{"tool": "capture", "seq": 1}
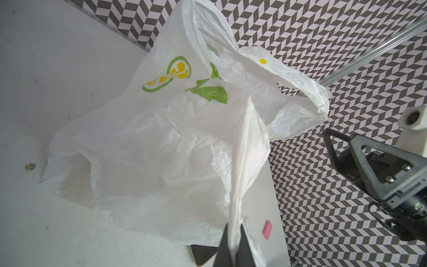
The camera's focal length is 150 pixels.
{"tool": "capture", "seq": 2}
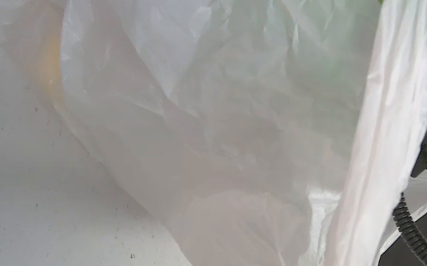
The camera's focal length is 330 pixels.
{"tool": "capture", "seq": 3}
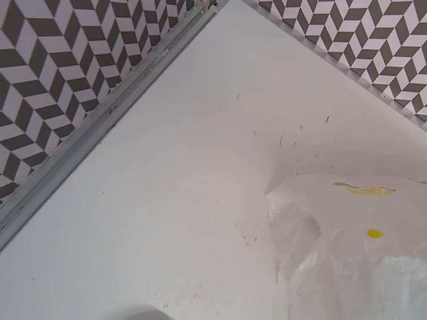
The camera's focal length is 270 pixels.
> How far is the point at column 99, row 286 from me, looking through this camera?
12.9 inches
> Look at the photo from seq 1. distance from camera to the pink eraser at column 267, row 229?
24.3 inches
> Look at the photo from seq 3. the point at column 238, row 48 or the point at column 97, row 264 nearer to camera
the point at column 97, row 264
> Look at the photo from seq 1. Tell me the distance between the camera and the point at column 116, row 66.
15.5 inches
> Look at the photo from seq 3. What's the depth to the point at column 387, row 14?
16.2 inches
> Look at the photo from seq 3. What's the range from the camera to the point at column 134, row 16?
17.3 inches
